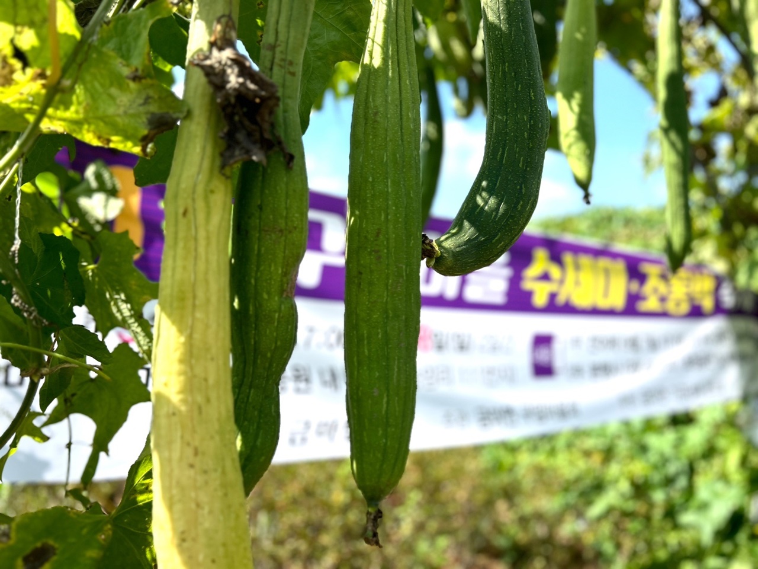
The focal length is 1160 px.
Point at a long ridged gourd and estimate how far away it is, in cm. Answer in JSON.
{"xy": [431, 143], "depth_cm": 152.5}
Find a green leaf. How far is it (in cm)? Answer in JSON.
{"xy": [104, 400], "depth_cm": 109.8}
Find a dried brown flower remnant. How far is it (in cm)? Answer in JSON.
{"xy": [241, 99], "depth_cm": 80.4}
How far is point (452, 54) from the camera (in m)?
1.708
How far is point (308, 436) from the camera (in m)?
1.977
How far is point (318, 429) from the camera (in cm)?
199.8
